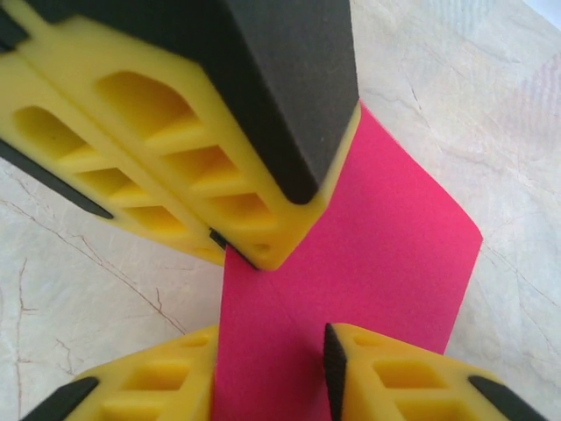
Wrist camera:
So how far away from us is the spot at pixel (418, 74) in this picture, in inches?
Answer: 9.0 inches
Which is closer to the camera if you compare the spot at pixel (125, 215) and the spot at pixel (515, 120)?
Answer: the spot at pixel (125, 215)
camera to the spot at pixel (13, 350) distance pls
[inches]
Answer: 3.9 inches
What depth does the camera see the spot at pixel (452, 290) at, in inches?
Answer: 5.7 inches
